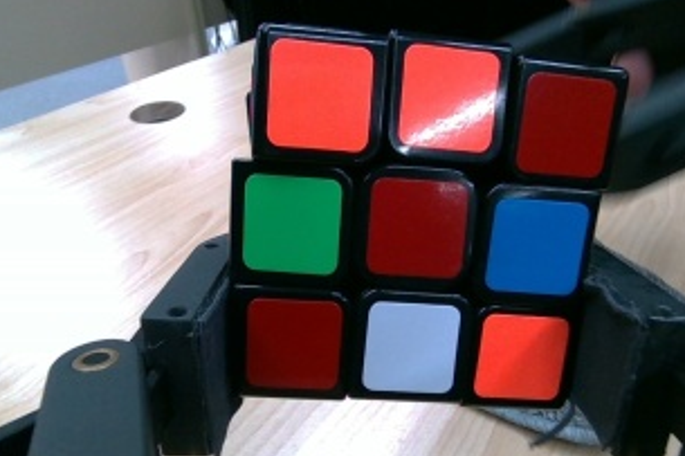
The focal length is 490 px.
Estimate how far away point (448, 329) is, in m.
0.083
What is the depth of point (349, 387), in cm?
8.6
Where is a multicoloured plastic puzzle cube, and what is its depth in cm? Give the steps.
Location: (421, 180)
Edge pixels: (232, 207), (591, 229)
Apparent size = sqrt((591 - 232)^2 + (229 - 207)^2) = 360 px
Actual size ≈ 6.0 cm
Distance = focal length * actual size / apparent size = 490 * 6.0 / 360 = 8.2 cm
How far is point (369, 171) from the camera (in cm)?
7.9
